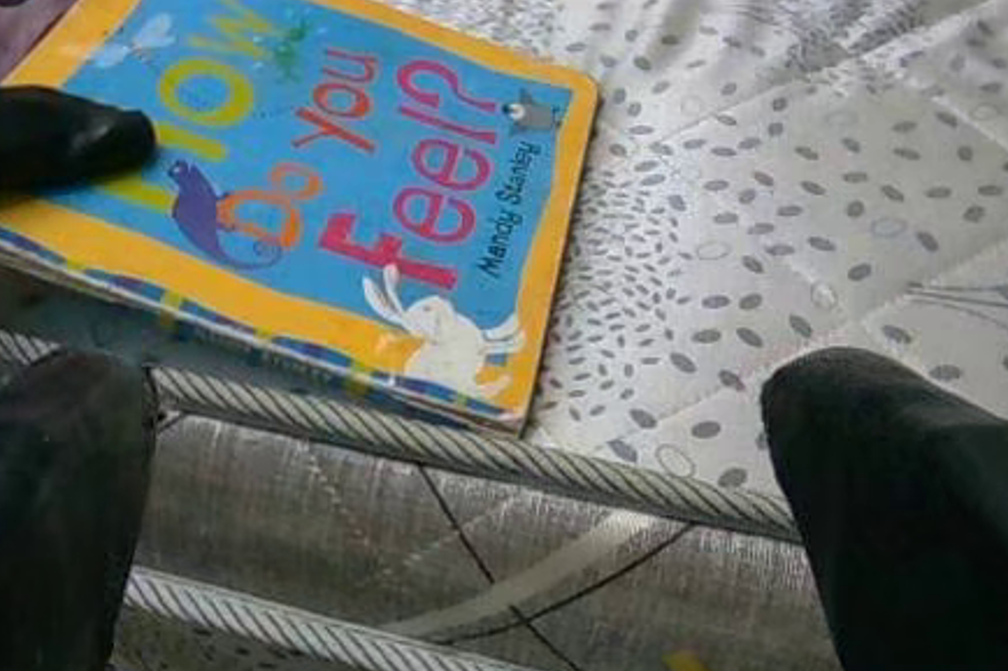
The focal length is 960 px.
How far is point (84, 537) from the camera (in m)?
0.079
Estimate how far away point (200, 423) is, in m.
0.280
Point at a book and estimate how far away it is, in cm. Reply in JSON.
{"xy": [347, 212], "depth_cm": 31.1}
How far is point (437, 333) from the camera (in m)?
0.288
